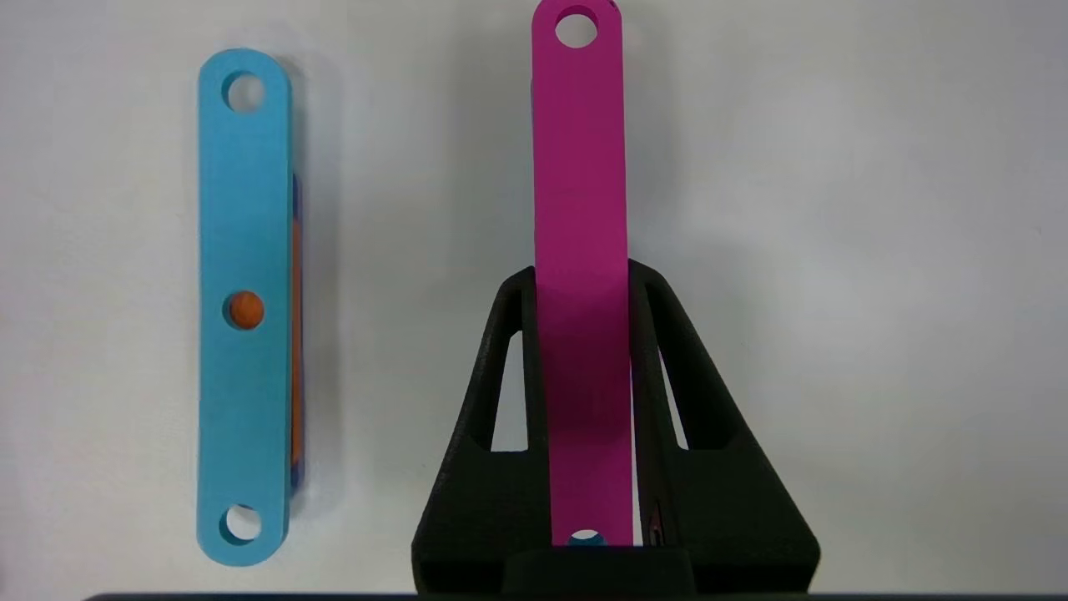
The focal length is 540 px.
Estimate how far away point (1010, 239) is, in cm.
15.1
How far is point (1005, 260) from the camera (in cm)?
15.1
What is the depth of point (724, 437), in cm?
9.1
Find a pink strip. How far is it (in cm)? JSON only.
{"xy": [576, 86], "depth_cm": 12.0}
